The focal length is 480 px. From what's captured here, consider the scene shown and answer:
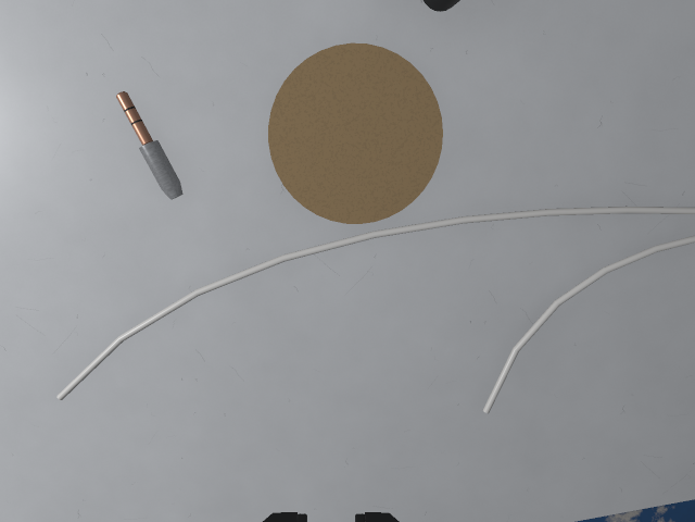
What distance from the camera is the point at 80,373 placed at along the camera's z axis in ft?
0.99

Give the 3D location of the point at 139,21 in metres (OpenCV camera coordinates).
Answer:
(-0.112, -0.129, 0.260)

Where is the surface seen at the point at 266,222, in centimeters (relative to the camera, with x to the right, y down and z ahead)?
(-4.8, -2.3, 28.7)

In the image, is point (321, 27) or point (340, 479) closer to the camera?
point (321, 27)

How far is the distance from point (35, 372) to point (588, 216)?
35.7 cm

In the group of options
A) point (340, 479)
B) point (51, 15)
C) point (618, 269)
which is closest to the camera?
point (51, 15)

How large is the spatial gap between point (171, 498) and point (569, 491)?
10.83 inches

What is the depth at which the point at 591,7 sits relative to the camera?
263 millimetres

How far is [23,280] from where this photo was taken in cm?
29.2

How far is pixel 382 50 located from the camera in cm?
26.2

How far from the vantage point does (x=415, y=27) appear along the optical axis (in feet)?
0.86

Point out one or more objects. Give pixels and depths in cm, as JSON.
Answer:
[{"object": "coaster", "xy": [355, 133], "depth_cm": 27.2}, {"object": "plug", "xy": [152, 150], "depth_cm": 26.5}]

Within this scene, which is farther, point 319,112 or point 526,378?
point 526,378

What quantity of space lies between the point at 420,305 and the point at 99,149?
210 mm

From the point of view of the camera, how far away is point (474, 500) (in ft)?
1.10

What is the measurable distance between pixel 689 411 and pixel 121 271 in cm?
37.9

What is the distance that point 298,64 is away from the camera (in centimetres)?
26.7

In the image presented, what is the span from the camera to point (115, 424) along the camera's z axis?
0.32m
